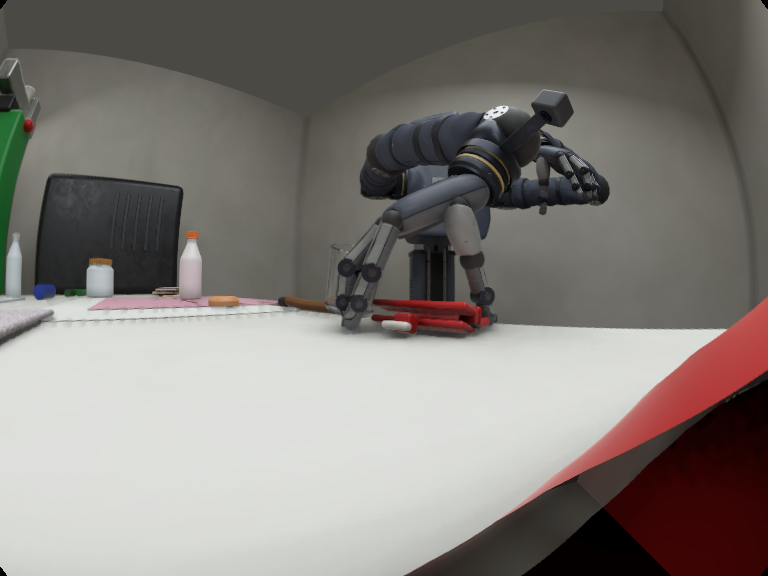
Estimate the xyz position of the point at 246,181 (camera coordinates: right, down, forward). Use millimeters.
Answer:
(-1090, -844, 1979)

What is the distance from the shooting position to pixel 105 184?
0.794 meters

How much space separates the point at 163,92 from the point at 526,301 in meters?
2.758

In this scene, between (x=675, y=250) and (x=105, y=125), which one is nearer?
(x=675, y=250)

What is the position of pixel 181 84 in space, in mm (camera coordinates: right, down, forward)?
(-1548, -1556, 1396)

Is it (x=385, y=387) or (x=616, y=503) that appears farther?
(x=385, y=387)

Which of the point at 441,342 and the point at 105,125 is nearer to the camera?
the point at 441,342

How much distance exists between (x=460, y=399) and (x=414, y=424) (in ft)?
0.076

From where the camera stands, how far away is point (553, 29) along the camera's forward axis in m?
0.991

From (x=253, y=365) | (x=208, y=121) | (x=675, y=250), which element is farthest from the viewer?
(x=208, y=121)

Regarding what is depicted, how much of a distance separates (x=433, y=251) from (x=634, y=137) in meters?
1.186

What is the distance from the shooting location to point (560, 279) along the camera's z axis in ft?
3.782

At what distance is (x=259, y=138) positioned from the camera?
2.027m

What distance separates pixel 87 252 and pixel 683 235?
262.4cm

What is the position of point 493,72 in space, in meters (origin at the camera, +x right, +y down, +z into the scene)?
(0.655, -1.288, 1.281)

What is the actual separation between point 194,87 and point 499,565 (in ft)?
8.619

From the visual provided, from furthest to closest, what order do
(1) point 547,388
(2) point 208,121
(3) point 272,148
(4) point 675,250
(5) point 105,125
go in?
(3) point 272,148 → (2) point 208,121 → (5) point 105,125 → (4) point 675,250 → (1) point 547,388

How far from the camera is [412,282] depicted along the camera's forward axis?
1.031 m

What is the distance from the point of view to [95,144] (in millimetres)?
993

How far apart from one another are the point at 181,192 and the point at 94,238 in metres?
0.504

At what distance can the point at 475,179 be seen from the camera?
0.232 meters

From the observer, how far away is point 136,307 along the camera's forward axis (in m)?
0.321

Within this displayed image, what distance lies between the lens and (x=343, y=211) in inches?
80.20
